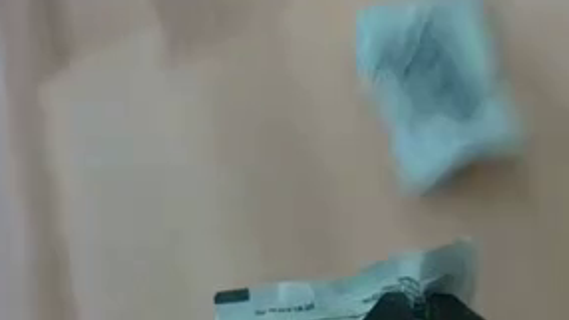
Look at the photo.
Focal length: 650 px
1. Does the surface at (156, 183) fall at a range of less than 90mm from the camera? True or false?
false
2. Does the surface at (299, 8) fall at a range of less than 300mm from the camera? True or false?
true
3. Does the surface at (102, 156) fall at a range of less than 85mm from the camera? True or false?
false
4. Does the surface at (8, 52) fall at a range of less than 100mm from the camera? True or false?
false
